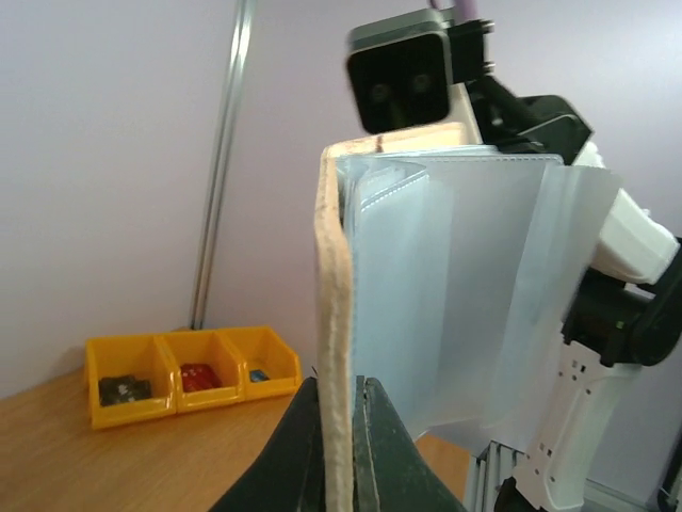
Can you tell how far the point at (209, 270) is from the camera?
101.4 cm
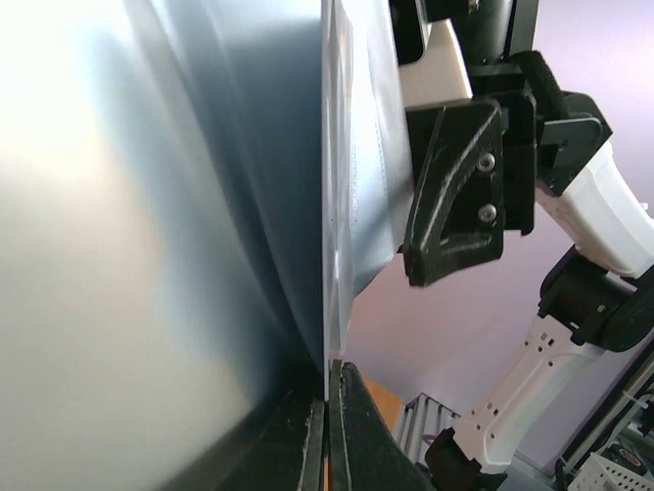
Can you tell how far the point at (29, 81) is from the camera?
5.1 cm
